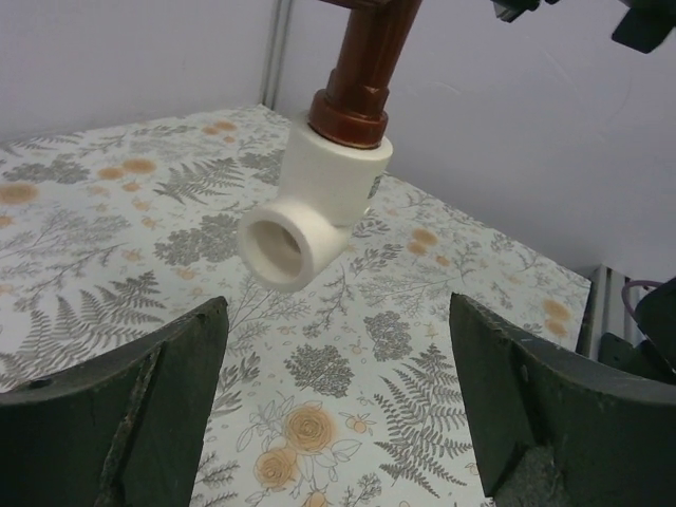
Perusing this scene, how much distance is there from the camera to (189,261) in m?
0.440

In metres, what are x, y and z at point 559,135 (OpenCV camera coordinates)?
(0.337, -0.187, 0.645)

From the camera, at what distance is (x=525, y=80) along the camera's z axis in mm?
639

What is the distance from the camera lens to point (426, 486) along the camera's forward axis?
0.315 meters

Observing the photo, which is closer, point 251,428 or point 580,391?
point 580,391

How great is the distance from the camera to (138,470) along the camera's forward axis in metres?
0.084

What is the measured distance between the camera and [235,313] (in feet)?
1.314

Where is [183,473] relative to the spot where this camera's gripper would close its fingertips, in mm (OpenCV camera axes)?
(-41, 38, -40)

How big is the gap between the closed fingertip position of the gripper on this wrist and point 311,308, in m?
0.288

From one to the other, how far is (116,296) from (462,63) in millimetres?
613

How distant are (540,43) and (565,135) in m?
0.142

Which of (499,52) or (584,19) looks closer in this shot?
(584,19)

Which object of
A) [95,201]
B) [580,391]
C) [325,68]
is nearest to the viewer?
[580,391]

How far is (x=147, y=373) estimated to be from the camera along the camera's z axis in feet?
0.289

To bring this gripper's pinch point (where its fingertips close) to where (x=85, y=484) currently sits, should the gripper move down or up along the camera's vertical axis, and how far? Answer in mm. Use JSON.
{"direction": "down", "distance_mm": 18}

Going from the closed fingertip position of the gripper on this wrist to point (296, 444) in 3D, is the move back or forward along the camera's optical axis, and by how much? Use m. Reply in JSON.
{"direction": "forward", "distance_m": 0.166}

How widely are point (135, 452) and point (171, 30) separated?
717mm

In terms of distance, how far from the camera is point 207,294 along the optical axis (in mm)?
411

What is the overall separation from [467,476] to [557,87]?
56.8 centimetres

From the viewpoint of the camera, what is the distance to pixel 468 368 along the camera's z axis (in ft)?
0.420

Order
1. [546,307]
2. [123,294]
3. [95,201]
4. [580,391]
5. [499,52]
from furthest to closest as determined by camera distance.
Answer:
[499,52]
[546,307]
[95,201]
[123,294]
[580,391]

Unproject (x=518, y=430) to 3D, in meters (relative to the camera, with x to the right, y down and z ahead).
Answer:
(0.040, 0.040, 0.094)

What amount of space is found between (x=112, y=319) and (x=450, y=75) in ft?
2.037

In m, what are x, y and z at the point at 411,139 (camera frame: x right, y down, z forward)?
(0.125, -0.214, 0.771)

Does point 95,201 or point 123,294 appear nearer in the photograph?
point 123,294

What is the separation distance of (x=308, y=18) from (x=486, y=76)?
36.0 cm

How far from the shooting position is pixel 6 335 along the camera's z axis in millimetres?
321
